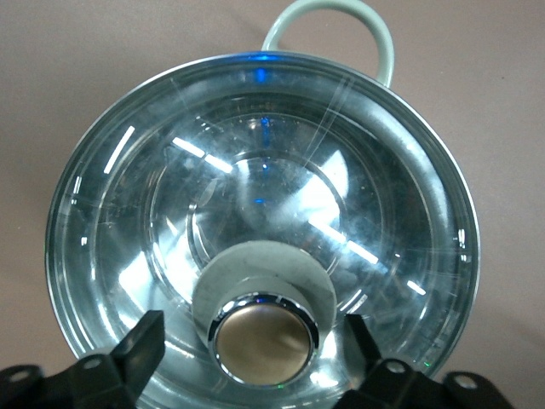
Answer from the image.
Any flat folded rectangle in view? no
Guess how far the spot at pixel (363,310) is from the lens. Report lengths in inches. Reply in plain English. Along the camera's viewing axis, the spot at pixel (363,310) is 9.1 in out.
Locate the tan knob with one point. (262,340)
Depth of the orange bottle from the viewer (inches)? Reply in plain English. This image doesn't seem to have an orange bottle in it.
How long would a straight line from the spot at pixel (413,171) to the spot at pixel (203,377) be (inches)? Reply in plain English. The actual distance between the spot at pixel (413,171) and the spot at pixel (203,377) is close to 7.0 in.
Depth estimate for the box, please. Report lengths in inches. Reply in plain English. I don't see any box in this image.
